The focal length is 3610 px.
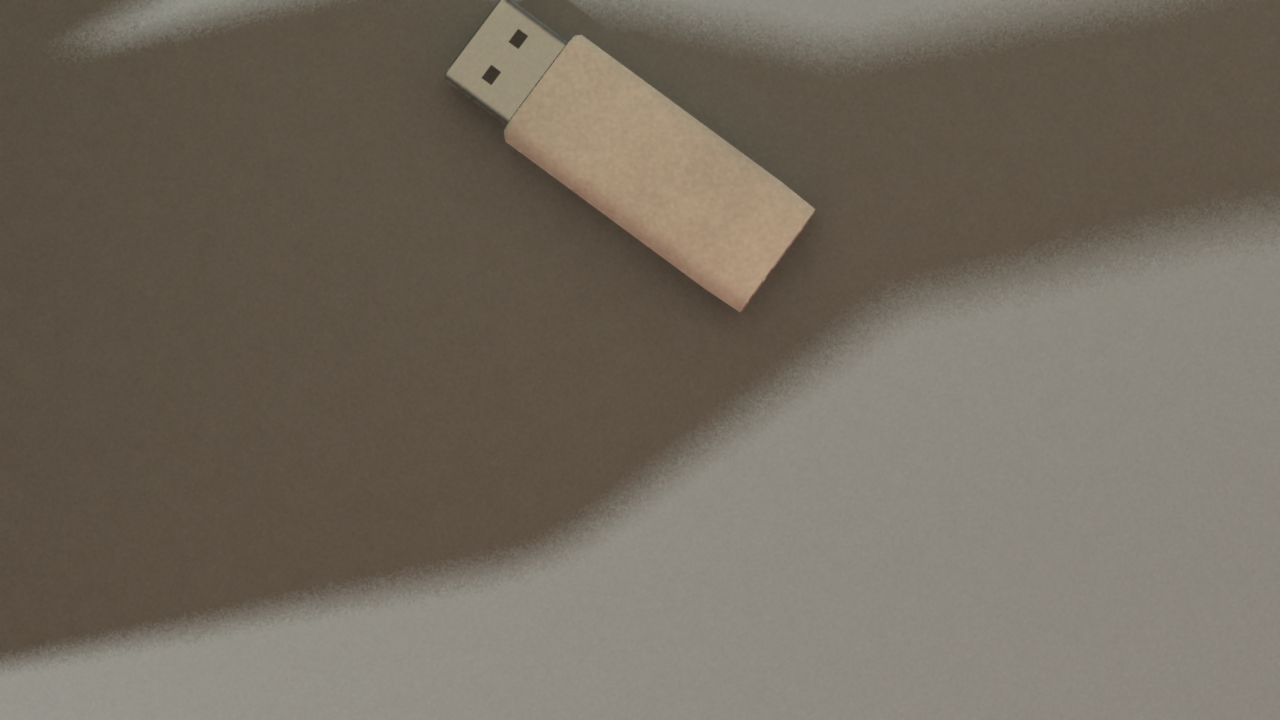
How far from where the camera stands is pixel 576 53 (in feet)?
1.646

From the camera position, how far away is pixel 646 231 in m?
0.501

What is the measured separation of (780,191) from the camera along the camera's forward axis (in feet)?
1.643

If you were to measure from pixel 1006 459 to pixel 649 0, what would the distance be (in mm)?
82

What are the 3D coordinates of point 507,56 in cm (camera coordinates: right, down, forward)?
(-1.8, -4.2, 50.3)

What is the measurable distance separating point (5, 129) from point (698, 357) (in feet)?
0.339

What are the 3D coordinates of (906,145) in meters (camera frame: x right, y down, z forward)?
(0.038, -0.030, 0.511)

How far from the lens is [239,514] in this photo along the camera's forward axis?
1.664ft

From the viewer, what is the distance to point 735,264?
500 mm

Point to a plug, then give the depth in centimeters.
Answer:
(631,152), 50.1 centimeters

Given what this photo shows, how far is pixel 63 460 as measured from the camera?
1.665 feet

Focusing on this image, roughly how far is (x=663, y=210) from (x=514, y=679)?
0.226 ft

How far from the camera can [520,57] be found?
1.651 ft

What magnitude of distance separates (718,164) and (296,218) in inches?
2.38

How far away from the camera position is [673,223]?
1.641 ft
